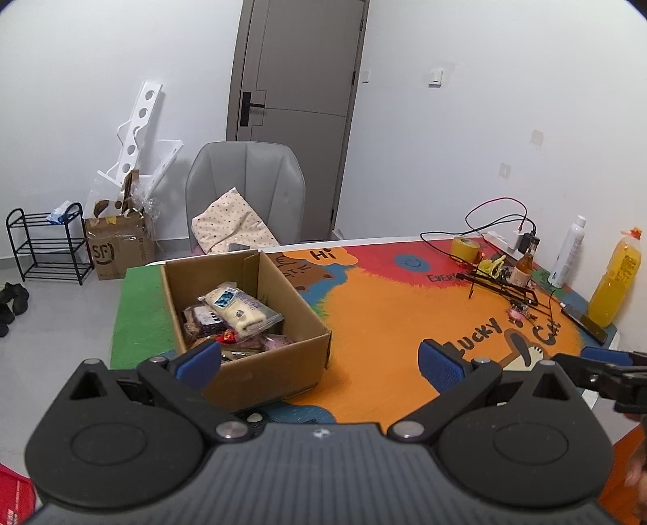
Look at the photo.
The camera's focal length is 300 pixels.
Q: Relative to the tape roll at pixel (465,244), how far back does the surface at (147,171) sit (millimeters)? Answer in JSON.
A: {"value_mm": 907}
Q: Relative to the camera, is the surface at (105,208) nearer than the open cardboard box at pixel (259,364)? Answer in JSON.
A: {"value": false}
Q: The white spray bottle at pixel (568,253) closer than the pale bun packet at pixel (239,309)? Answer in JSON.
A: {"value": false}
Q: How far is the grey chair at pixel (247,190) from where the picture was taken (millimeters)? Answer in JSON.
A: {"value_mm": 1179}
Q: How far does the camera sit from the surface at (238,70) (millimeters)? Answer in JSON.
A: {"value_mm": 1566}
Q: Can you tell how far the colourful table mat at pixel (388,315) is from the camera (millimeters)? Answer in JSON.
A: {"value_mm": 528}
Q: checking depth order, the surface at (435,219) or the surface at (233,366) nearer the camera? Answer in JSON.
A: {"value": "surface at (233,366)"}
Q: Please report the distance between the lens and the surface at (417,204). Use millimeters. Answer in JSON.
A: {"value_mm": 1515}
